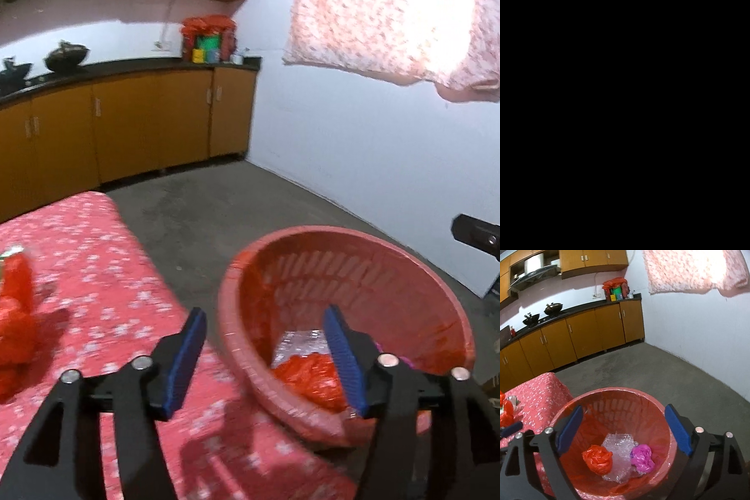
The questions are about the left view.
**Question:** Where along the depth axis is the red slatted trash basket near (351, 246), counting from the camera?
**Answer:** About 34.4 cm

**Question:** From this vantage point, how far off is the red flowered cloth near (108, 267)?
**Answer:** About 24.3 cm

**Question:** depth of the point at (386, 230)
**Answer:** About 129.4 cm

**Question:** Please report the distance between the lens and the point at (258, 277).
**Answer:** About 29.3 cm

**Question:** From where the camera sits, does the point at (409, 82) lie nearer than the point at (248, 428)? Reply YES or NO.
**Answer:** NO

